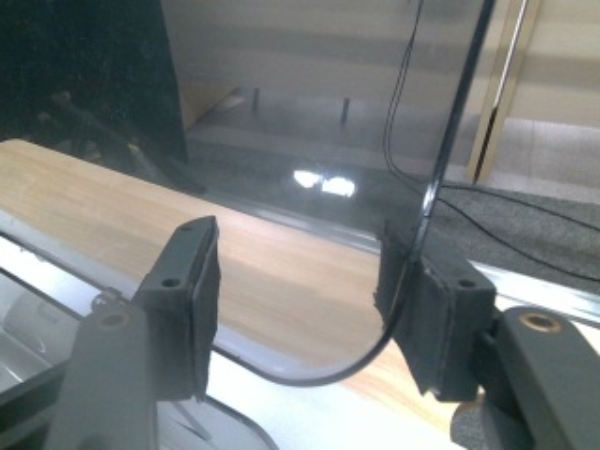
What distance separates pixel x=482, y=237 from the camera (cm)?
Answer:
about 119.8 cm
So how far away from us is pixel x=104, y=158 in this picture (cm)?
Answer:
about 16.8 cm
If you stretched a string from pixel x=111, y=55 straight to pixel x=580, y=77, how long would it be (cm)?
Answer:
about 120.9 cm
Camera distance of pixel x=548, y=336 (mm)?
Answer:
about 66 mm
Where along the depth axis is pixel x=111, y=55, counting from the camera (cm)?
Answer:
about 16.3 cm
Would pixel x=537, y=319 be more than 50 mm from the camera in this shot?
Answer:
yes
